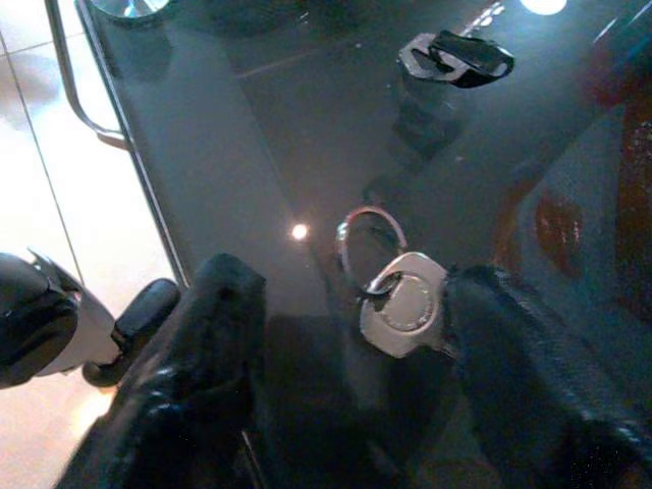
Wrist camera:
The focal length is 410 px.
**Question:** Any idea how far the surface at x=175, y=149 is from the surface at x=549, y=126?
**Answer:** It comes to 12.7 centimetres.

**Question:** How far away from the viewer does the surface at x=391, y=192 sit?
**Answer:** The surface at x=391, y=192 sits about 13.1 centimetres away.

**Question:** Is the ringed key at x=402, y=304 located more distant from the camera compared to the surface at x=175, y=149?
**Answer:** No.

